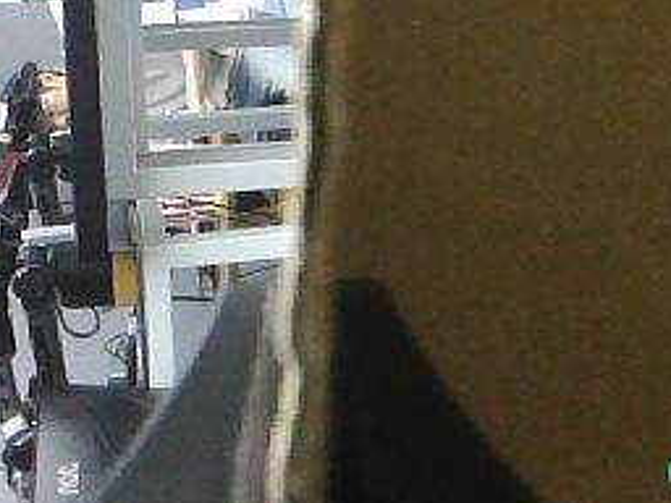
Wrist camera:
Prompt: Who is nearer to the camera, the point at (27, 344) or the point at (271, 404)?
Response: the point at (271, 404)

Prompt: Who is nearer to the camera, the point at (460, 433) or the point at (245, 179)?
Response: the point at (460, 433)

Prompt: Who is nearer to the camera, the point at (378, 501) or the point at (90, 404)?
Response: the point at (378, 501)

